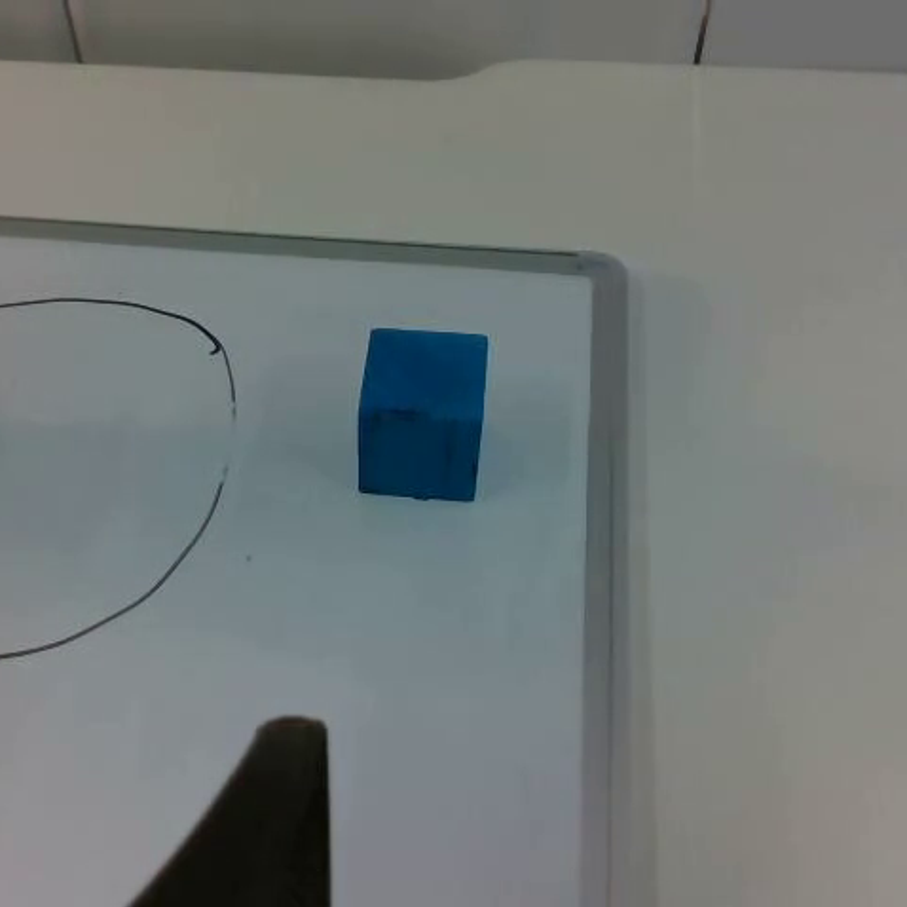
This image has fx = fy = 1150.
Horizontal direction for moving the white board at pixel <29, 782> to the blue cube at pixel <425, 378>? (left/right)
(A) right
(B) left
A
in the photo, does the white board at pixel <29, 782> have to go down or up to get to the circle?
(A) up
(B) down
A
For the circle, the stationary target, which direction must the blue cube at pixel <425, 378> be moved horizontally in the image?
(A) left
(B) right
A
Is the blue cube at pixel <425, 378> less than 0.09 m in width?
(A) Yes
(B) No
A
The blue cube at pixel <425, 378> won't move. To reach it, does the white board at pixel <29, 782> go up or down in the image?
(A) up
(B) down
A
